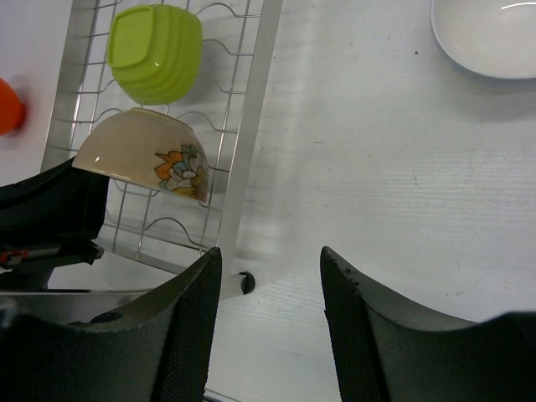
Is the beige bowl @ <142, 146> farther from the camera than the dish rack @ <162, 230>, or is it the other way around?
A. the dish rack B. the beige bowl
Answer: A. the dish rack
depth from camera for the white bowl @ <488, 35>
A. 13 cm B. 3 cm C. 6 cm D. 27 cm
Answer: D. 27 cm
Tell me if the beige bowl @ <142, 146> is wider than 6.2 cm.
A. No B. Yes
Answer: B. Yes
